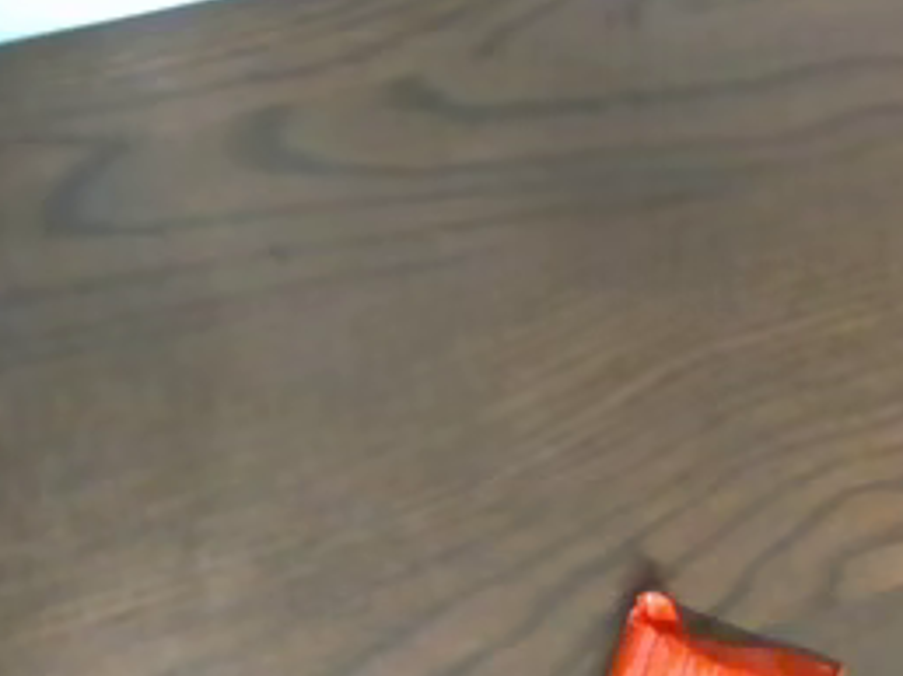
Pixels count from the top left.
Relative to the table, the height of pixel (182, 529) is 0.0 inches.
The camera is 18.4 inches above the table.
